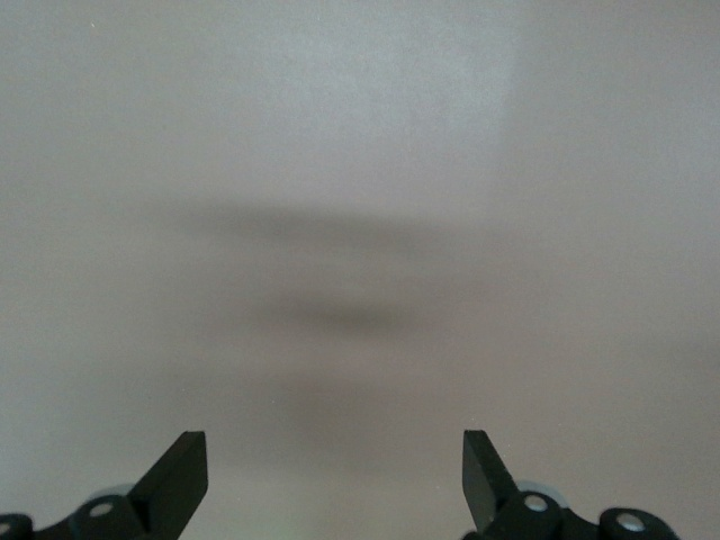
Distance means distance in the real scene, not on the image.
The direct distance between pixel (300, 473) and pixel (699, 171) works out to 54.5 cm.
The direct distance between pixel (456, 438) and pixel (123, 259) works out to 42.3 cm.
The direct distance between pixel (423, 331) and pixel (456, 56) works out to 27.4 cm.
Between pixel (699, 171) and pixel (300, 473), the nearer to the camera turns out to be pixel (699, 171).
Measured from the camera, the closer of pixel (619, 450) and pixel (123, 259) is pixel (123, 259).
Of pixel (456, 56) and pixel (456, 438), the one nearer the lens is pixel (456, 56).
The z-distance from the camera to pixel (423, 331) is 47.7 cm.
